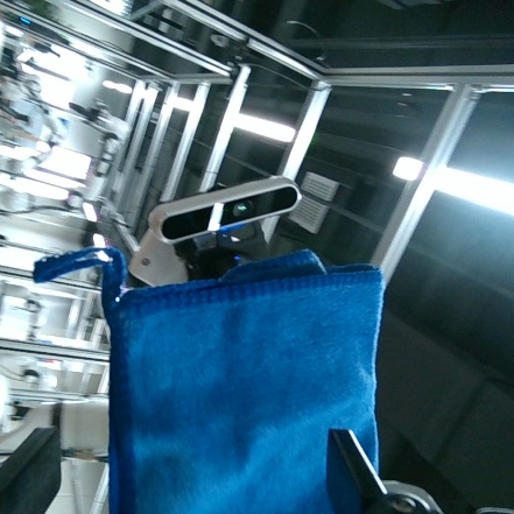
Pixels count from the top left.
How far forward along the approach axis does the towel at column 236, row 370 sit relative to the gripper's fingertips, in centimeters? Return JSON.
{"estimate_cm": 1.8}

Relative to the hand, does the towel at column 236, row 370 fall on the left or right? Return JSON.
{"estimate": "right"}

